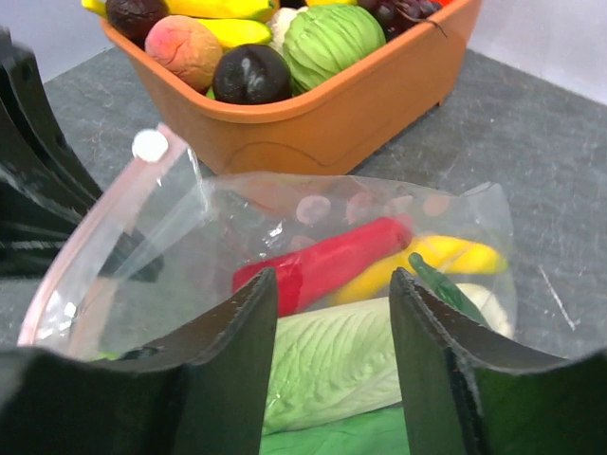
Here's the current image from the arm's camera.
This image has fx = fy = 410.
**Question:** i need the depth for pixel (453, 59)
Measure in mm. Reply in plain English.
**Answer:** Seen from the camera, pixel (453, 59) lies at a depth of 454 millimeters.

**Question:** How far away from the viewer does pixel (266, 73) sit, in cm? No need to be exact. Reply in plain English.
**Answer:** The depth of pixel (266, 73) is 32 centimeters.

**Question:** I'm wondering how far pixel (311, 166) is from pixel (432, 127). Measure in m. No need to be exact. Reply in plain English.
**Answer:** The segment joining pixel (432, 127) and pixel (311, 166) has a length of 0.22 meters.

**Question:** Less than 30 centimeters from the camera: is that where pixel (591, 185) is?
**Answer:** No

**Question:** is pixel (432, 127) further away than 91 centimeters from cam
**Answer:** No

